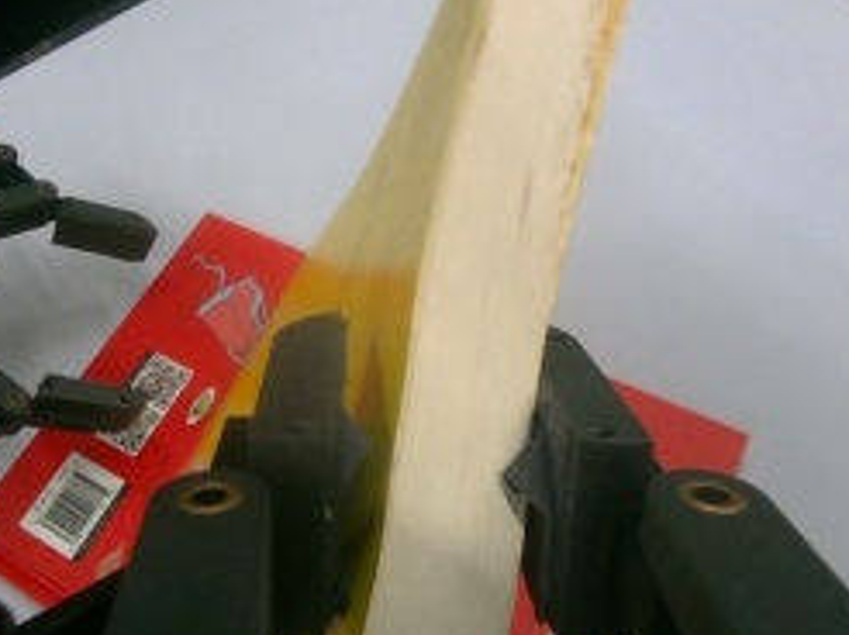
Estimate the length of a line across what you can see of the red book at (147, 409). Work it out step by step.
Actual size ≈ 17.1 cm
Edges: (14, 584), (277, 241)
Apparent size = √((277 - 14)² + (584 - 241)²) = 432 px
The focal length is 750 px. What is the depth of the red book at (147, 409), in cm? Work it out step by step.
Distance = focal length · actual size / apparent size = 750 · 17.1 / 432 = 29.7 cm
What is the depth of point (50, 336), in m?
0.34
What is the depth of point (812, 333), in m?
0.30
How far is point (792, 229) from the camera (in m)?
0.32
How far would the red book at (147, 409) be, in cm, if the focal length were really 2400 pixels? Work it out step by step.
Distance = focal length · actual size / apparent size = 2400 · 17.1 / 432 = 95.0 cm
